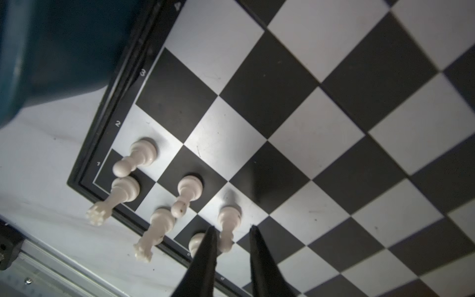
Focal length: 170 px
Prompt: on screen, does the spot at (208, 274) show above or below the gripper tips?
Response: The spot at (208, 274) appears below the gripper tips in the photo.

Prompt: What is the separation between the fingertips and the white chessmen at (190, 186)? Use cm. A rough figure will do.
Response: Estimated at 4cm.

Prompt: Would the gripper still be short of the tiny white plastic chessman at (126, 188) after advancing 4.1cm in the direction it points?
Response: No.

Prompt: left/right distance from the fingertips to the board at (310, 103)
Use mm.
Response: For the board at (310, 103): 42mm to the right.

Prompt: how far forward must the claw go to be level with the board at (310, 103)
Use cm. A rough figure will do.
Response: Around 2cm to go.

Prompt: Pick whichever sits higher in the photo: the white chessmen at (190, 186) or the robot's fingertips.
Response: In the photo, the white chessmen at (190, 186) appears higher than the robot's fingertips.

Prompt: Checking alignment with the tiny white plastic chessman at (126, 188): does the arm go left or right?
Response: Confirmed: left.

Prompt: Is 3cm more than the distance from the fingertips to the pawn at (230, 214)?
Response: Yes.

